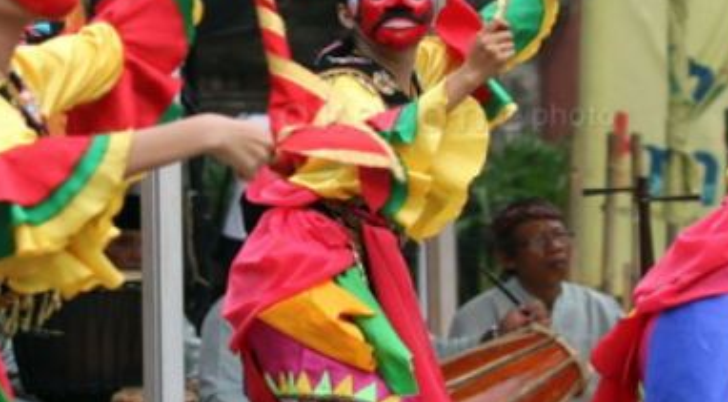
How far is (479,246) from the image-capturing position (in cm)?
2428

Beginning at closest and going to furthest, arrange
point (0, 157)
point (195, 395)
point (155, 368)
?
point (0, 157) → point (155, 368) → point (195, 395)

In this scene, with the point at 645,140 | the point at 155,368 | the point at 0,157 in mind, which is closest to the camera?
the point at 0,157

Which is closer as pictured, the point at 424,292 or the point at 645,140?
the point at 424,292

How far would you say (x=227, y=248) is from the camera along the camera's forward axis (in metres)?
19.3

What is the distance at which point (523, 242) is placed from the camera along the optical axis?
17873 millimetres

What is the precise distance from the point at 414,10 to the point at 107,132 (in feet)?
8.21

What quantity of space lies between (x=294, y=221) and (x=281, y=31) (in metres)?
2.25

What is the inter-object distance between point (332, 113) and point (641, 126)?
11570mm

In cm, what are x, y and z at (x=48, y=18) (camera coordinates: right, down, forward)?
(-59, -34, 1112)

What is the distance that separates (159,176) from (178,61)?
110cm

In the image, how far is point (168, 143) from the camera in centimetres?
1038

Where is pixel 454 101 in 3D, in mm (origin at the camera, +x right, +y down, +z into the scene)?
(198, -217, 12981)

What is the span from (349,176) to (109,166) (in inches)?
122

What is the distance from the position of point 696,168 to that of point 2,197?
14.2 m

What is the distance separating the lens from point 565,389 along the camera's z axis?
1652 centimetres

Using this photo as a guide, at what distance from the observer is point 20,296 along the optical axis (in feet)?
36.9

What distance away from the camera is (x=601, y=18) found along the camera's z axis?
79.7 feet

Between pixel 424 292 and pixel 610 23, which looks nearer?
pixel 424 292

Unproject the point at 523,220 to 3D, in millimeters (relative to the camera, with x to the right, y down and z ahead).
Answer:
(479, 57, 17825)

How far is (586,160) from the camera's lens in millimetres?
23302

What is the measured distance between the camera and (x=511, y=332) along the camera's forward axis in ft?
54.8

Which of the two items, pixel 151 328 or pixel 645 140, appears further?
pixel 645 140
